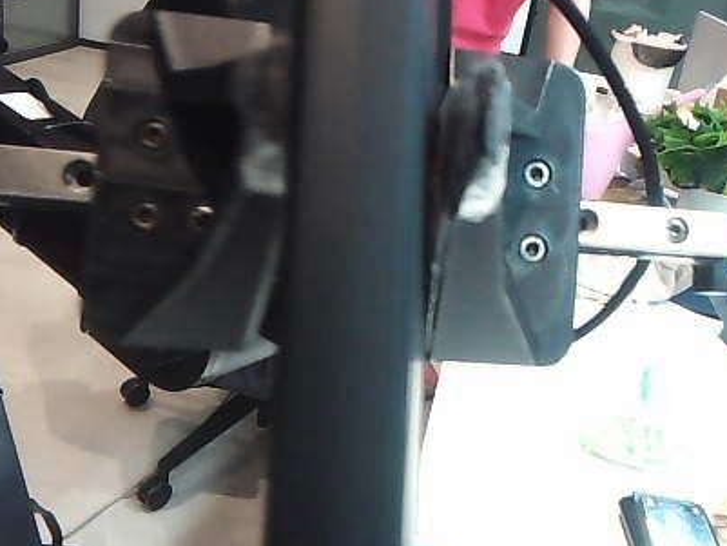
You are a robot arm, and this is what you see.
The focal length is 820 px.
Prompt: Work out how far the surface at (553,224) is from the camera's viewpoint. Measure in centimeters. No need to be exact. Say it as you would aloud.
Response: Fifteen centimetres

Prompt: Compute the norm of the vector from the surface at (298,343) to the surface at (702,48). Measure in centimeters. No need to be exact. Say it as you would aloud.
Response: Three hundred twenty centimetres

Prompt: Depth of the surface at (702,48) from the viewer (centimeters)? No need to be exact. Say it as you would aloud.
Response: Two hundred ninety-one centimetres

